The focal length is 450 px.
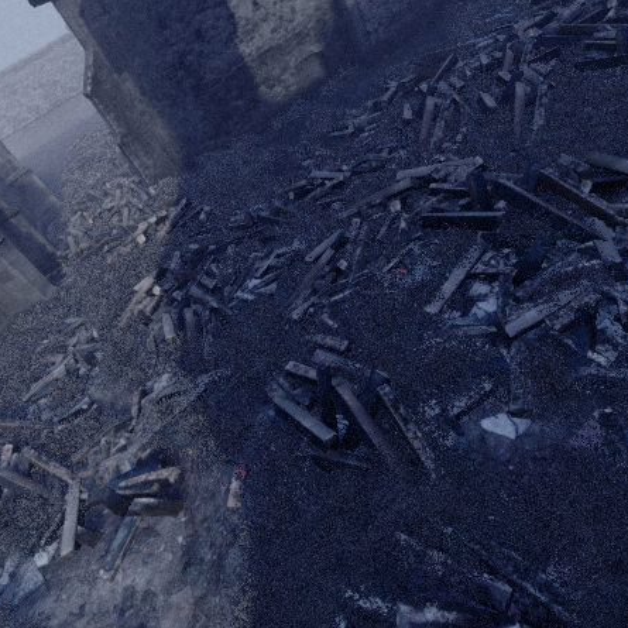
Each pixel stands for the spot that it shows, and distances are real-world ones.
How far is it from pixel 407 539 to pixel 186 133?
16475 mm

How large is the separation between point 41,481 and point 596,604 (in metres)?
7.80

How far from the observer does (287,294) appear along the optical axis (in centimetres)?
848

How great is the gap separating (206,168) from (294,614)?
46.3 feet

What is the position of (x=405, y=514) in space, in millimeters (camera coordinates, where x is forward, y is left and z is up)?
(4544, -899, -1951)

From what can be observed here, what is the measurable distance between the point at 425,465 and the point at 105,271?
436 inches

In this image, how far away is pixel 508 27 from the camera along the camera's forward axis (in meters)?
13.5

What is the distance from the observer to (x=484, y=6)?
15.3 metres

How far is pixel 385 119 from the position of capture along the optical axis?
11469 mm

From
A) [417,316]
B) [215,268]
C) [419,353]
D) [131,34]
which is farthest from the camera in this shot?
[131,34]

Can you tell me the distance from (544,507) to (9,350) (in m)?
12.5

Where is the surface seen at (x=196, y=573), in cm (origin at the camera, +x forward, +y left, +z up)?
(532, 134, -295)

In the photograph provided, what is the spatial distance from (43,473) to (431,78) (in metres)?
13.5

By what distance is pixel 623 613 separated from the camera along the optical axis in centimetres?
337

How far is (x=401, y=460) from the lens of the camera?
4735 mm

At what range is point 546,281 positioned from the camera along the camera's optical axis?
18.7 feet

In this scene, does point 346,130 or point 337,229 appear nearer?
point 337,229

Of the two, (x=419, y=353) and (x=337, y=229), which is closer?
(x=419, y=353)

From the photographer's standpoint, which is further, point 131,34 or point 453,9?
point 453,9

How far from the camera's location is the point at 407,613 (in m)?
3.75

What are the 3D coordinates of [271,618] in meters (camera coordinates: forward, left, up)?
(4.25, 0.38, -2.75)

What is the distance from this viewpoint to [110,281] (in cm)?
1207

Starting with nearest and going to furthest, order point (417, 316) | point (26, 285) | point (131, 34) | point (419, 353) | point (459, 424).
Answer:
point (459, 424), point (419, 353), point (417, 316), point (26, 285), point (131, 34)
